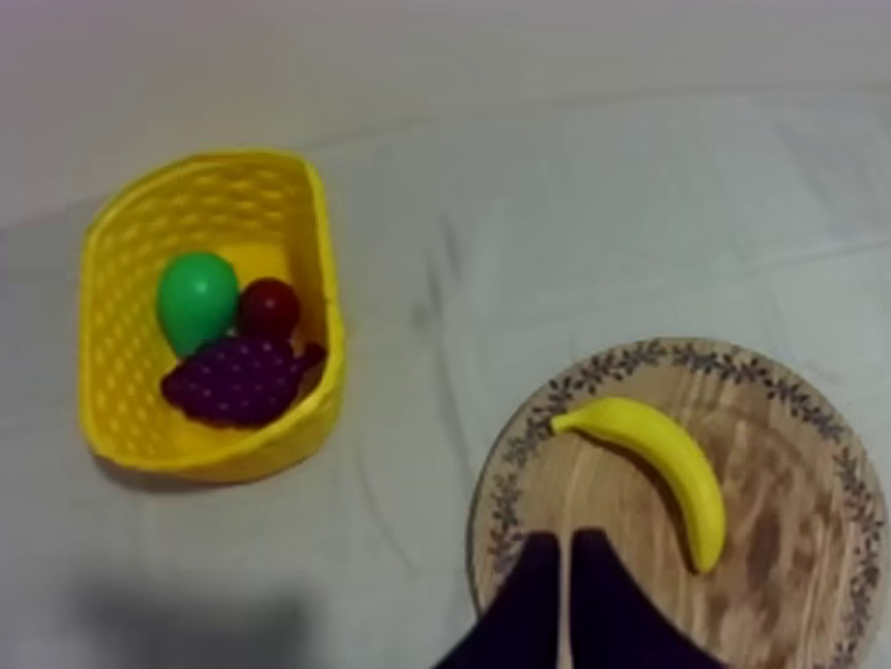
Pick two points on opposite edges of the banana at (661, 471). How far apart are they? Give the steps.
Physical size ≈ 14.4 cm
Endpoints: (589, 401), (725, 534)
Size in pixels = √((725 − 589)² + (534 − 401)²) = 190 px
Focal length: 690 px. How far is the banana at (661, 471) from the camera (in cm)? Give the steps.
Distance from the camera = focal length × physical size ÷ size in pixels = 690 × 14.4 ÷ 190 = 52.3 cm
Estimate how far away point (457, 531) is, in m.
0.486
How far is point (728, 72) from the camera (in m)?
0.670
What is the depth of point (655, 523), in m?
0.499
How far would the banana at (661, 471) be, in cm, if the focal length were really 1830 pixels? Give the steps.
Distance from the camera = focal length × physical size ÷ size in pixels = 1830 × 14.4 ÷ 190 = 138.7 cm
